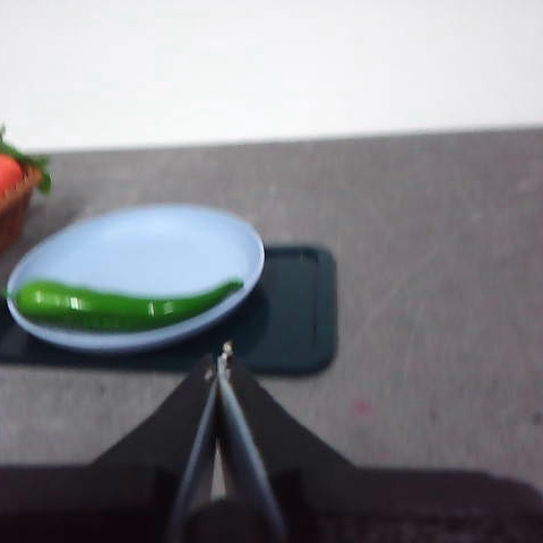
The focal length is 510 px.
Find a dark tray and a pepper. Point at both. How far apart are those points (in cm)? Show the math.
Dark tray: pixel (283, 328), depth ≈ 35.9 cm
Pepper: pixel (49, 302), depth ≈ 35.1 cm
Offset across the image ≈ 16.3 cm
Depth offset = 35.9 - 35.1 = 0.8 cm
Total distance = √(offset across the image² + depth offset²) = √(16.3² + 0.8²) = 16.3 cm
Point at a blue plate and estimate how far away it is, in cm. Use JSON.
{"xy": [165, 249], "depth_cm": 46.3}
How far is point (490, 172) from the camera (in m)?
0.555
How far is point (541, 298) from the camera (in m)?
0.361
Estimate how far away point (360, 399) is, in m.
0.299
